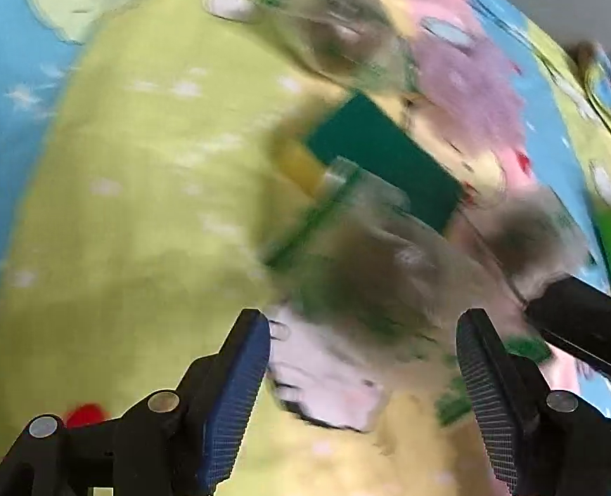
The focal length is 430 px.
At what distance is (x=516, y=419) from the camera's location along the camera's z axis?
2.85 inches

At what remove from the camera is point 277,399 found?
0.581ft

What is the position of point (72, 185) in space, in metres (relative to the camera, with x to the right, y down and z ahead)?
(-0.105, -0.025, 0.174)

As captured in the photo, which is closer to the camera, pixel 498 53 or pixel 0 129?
pixel 0 129

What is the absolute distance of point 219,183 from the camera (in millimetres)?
205

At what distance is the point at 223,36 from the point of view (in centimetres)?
24.6

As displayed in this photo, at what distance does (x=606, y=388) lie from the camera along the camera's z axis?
28.9 cm

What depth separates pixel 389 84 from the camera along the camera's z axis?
27.4cm

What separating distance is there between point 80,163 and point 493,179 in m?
0.289

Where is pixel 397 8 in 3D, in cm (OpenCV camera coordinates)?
(8.4, -23.0, 36.4)

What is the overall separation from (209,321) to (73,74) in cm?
15.0

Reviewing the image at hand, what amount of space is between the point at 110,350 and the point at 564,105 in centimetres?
57.5

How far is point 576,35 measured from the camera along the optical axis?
57.3 cm

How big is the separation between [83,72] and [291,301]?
0.162 m

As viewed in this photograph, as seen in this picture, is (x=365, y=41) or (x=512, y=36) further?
(x=512, y=36)

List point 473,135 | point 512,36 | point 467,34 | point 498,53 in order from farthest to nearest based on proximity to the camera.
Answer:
point 512,36, point 467,34, point 498,53, point 473,135

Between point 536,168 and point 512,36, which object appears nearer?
point 536,168

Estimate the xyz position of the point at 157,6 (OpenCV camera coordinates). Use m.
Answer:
(-0.099, -0.149, 0.234)

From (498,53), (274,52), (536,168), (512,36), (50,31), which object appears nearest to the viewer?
(50,31)

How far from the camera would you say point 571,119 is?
0.470 meters

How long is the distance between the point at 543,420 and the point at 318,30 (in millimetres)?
235

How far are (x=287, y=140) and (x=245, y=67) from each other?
0.181 feet

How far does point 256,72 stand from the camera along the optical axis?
0.245 m
